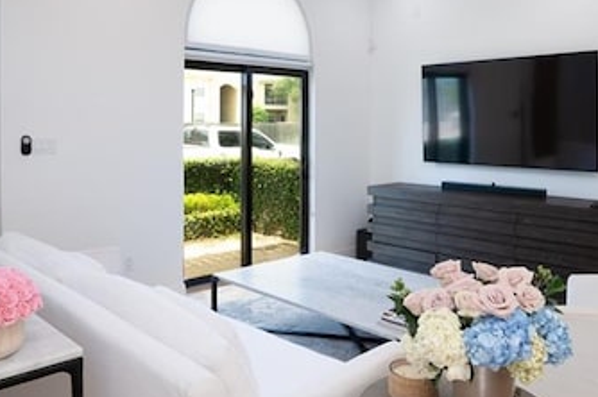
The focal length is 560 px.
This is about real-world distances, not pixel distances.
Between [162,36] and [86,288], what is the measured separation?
269 cm

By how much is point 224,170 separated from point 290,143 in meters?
0.78

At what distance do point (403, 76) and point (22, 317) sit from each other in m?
4.66

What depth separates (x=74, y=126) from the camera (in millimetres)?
3982

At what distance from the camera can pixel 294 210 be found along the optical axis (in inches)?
221

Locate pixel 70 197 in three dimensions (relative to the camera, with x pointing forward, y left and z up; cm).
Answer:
(403, 160, 2)

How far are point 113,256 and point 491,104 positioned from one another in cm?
326

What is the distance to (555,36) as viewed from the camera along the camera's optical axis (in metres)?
4.46

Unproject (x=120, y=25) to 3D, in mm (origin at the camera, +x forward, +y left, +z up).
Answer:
(4102, 1327, 1297)

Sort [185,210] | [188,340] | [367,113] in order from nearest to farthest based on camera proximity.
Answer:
1. [188,340]
2. [185,210]
3. [367,113]

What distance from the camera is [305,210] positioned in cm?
562

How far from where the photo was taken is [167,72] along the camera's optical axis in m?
4.39

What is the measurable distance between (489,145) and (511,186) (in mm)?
397

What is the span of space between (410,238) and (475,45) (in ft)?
6.14

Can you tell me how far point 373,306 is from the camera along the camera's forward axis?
3.18 meters

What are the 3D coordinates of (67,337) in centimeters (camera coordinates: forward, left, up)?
(187, 73, -43)

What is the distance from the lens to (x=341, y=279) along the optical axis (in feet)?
12.1

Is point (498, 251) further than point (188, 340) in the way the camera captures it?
Yes

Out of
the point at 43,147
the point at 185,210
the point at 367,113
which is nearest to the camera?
the point at 43,147

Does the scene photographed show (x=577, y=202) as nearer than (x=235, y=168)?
Yes

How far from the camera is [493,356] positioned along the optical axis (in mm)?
1322

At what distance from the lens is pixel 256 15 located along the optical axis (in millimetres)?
4955

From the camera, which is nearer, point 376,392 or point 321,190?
point 376,392
